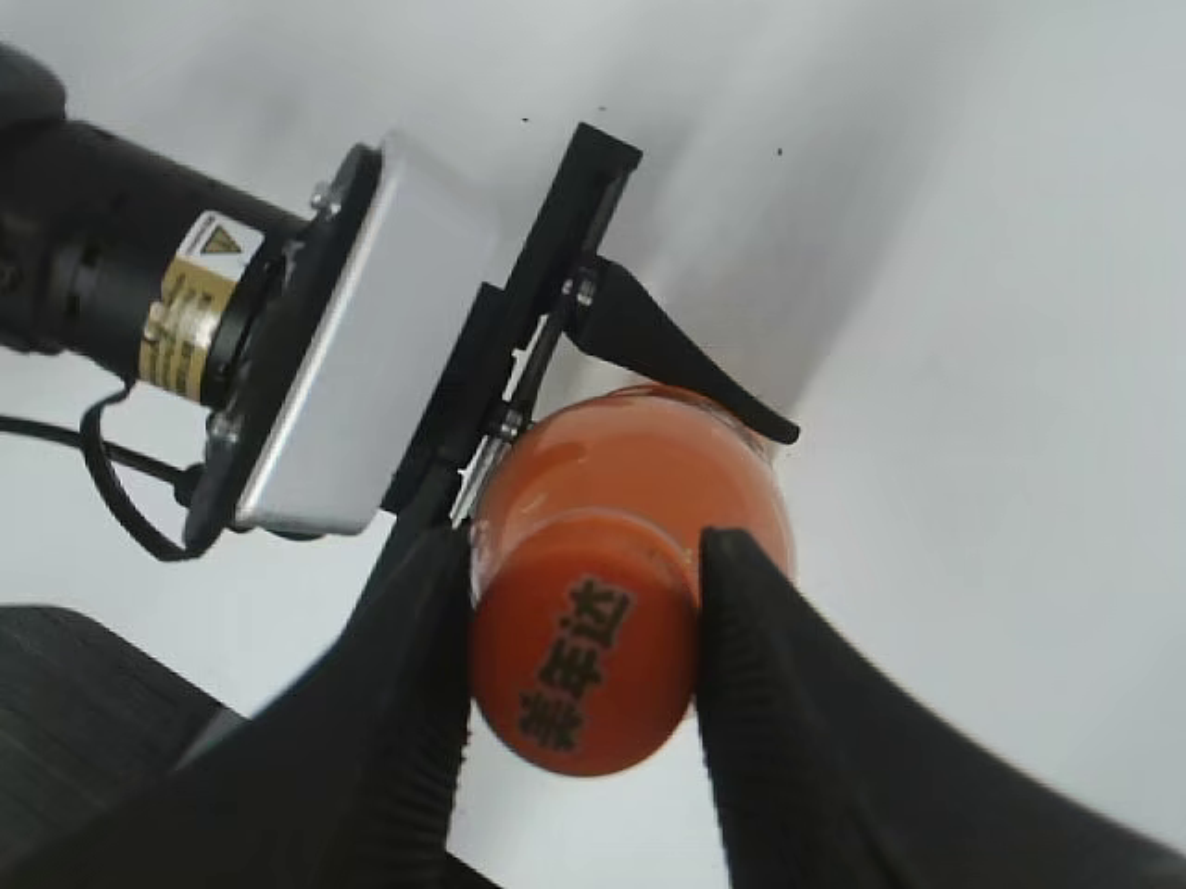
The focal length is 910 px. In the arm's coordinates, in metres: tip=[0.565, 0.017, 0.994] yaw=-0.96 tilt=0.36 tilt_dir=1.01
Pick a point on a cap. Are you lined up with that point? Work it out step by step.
Cap: pixel (580, 658)
Where the gripper would land: (588, 602)
Error right in the picture ≈ 0.000 m
Error up in the picture ≈ -0.004 m
Picture right, in the arm's axes = (cos(yaw), sin(yaw)) = (cos(-0.96), sin(-0.96)) = (0.574, -0.819)
Picture up, in the arm's axes = (-sin(yaw), cos(yaw)) = (0.819, 0.574)
Move = error right * picture right + error up * picture up = 0.000 * (0.574, -0.819) + (-0.004) * (0.819, 0.574) = (-0.003, -0.002) m
New position = tip + move = (0.565, 0.017) + (-0.003, -0.002) = (0.562, 0.015) m
Distance to move = sqrt((-0.003)^2 + (-0.002)^2) = 0.004 m
Lined up (within 0.02 m)? 0.004 < 0.02, so yes
